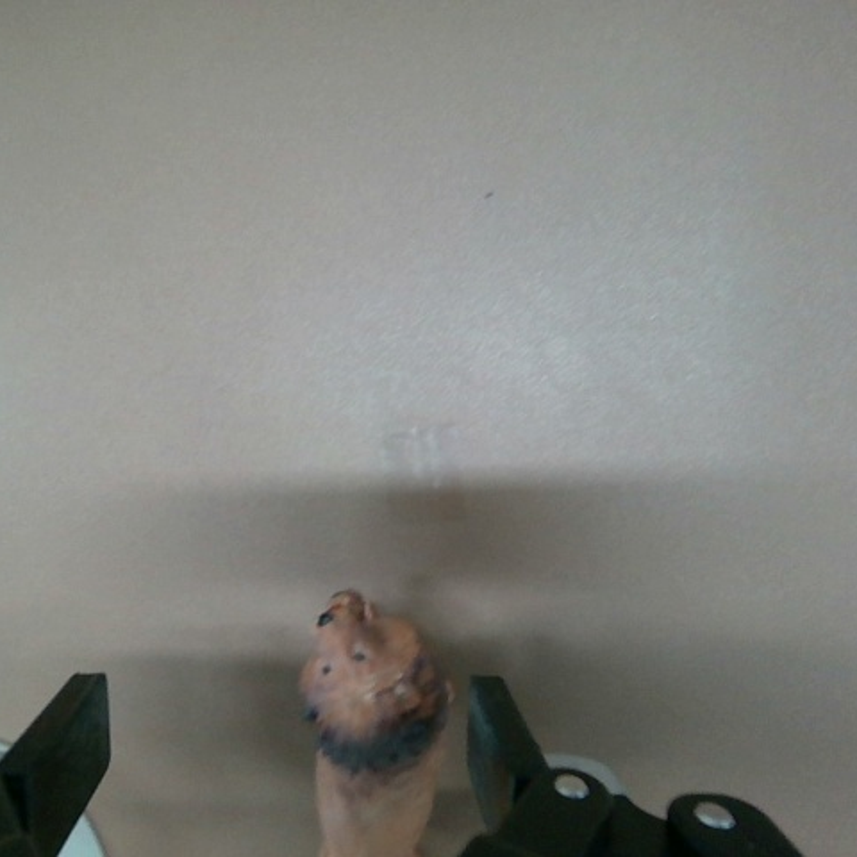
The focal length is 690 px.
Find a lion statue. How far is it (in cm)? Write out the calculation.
Pixel: (372, 715)
Endpoints: (311, 723), (447, 723)
Size in pixels = 447 − 311 = 136 px
Actual size ≈ 3.1 cm
Distance from the camera = focal length × actual size / size in pixels = 690 × 3.1 / 136 = 15.7 cm
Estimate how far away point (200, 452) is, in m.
0.228
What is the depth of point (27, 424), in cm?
23.9
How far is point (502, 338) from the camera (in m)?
0.209
